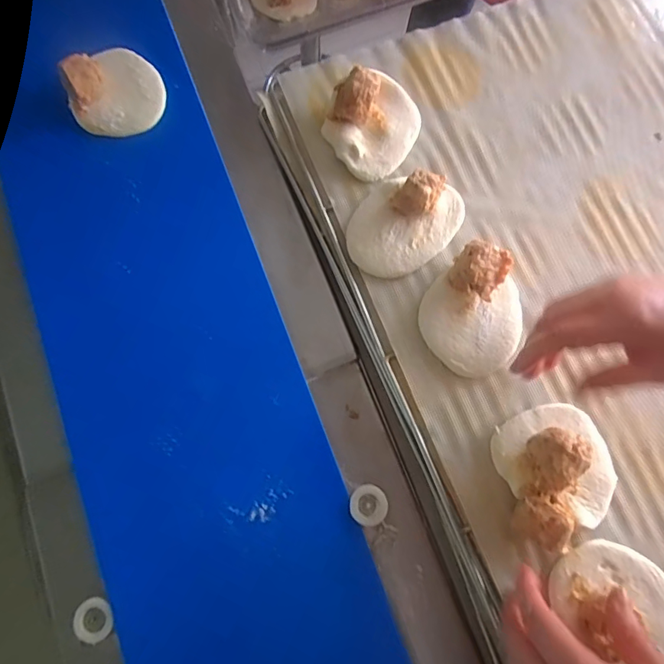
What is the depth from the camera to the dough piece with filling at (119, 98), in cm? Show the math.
Opposite edges: (65, 90), (166, 90)
Physical span parallel to the image plane ≈ 9.4 cm
Span in the image = 166 - 65 = 101 px
Focal length ≈ 470 px
Distance from the camera = focal length × physical span / span in the image = 470 × 9.4 / 101 = 43.7 cm
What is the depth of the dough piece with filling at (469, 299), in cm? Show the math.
Opposite edges: (473, 239), (473, 378)
Physical span parallel to the image plane ≈ 11.5 cm
Span in the image = 378 - 239 = 139 px
Distance from the camera = focal length × physical span / span in the image = 470 × 11.5 / 139 = 38.9 cm
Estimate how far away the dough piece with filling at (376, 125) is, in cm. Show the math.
Opposite edges: (335, 86), (407, 155)
Physical span parallel to the image plane ≈ 9.2 cm
Span in the image = √((407 - 335)² + (155 - 86)²) = 100 px
Distance from the camera = focal length × physical span / span in the image = 470 × 9.2 / 100 = 43.2 cm
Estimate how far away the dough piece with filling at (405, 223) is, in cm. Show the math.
Opposite edges: (355, 264), (449, 184)
Physical span parallel to the image plane ≈ 10.7 cm
Span in the image = √((449 - 355)² + (264 - 184)²) = 123 px
Distance from the camera = focal length × physical span / span in the image = 470 × 10.7 / 123 = 40.9 cm
